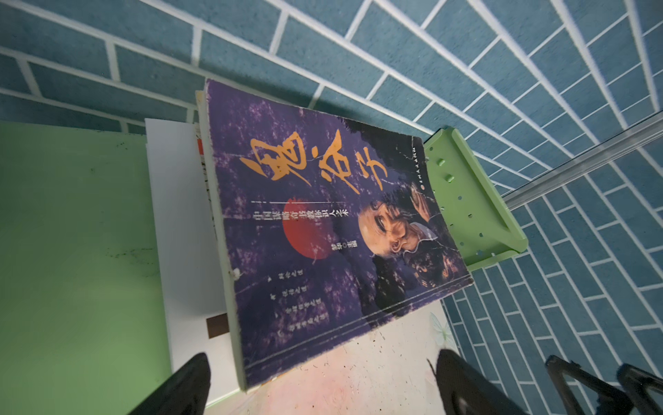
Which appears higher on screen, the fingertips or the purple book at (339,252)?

the purple book at (339,252)

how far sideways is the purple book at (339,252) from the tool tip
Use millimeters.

right by 10 mm

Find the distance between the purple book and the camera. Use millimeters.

about 149 mm

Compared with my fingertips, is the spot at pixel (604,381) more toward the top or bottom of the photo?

bottom

